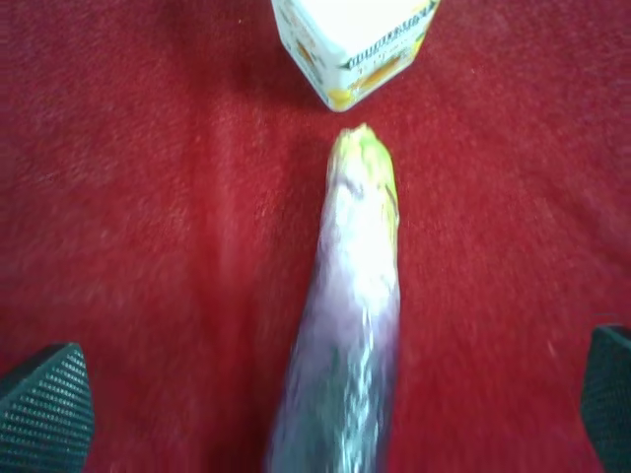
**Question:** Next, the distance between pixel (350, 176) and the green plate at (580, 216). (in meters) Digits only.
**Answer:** not in view

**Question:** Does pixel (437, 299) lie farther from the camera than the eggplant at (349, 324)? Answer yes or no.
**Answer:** yes

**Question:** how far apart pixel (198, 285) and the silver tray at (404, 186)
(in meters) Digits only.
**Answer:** not found

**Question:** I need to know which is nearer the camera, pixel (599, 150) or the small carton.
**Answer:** small carton

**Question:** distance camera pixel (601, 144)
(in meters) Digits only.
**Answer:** 0.241

